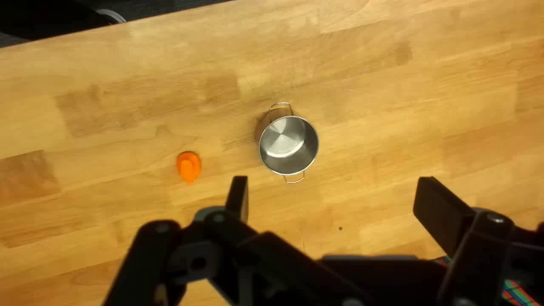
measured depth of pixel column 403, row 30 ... 0.505 metres
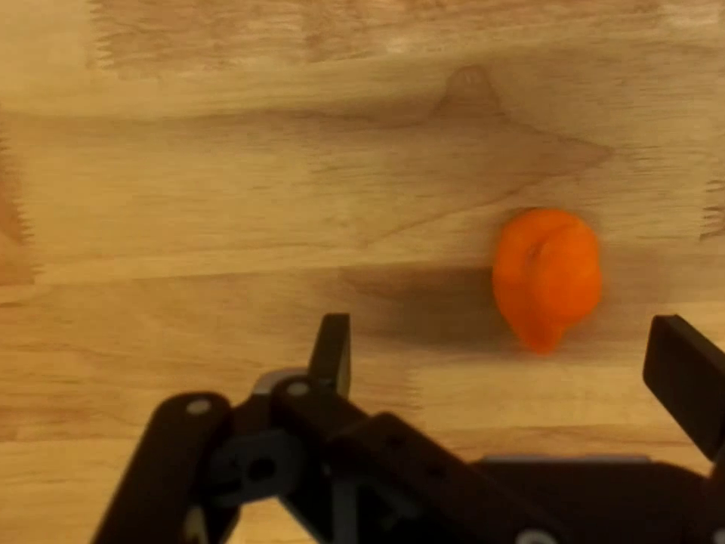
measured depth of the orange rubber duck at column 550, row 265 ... 0.172 metres
